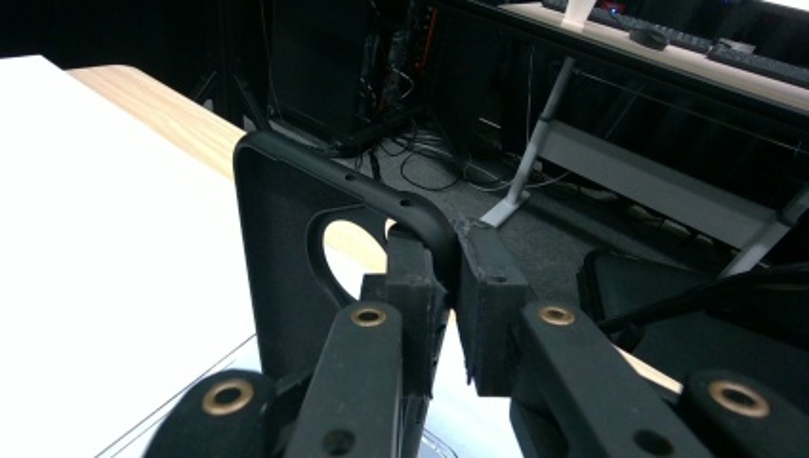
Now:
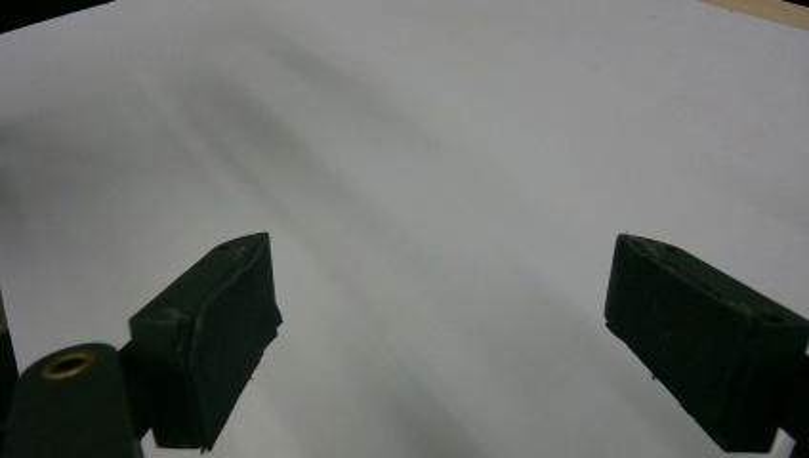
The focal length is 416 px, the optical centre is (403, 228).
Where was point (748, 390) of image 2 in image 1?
on the gripper
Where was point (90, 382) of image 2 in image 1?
on the gripper
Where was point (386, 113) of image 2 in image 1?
out of view
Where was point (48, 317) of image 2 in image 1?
out of view
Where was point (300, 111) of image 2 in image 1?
out of view
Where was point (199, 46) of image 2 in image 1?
out of view
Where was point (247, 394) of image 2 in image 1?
out of view
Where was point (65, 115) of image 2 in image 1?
out of view
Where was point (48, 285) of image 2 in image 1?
out of view
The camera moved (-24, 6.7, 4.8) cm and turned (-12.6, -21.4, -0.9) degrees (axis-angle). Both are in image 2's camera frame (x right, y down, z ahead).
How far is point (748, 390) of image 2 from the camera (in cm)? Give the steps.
In image 1: it moves with the camera, so can't triangulate
Estimated depth ≈ 6.3 cm
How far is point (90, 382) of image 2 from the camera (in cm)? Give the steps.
In image 1: it moves with the camera, so can't triangulate
Estimated depth ≈ 5.6 cm
